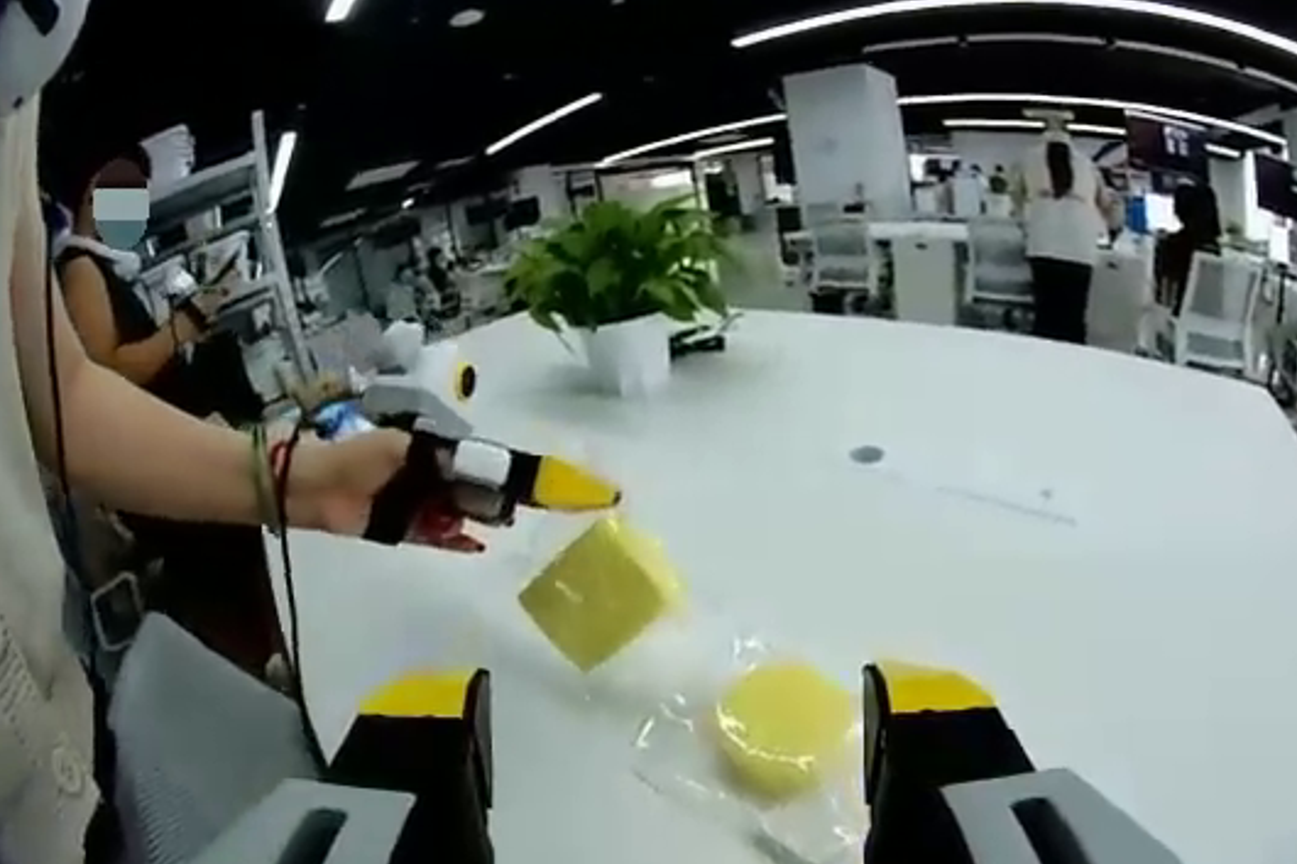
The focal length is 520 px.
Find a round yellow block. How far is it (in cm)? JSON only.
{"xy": [784, 718], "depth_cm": 25.3}
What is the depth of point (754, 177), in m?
5.200
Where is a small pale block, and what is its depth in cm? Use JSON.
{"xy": [808, 835], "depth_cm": 21.5}
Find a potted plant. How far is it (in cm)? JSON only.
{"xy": [620, 272], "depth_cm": 74.7}
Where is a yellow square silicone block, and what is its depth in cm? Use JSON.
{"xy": [600, 588], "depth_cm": 29.9}
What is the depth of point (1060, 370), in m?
0.681
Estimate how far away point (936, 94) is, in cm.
447.9
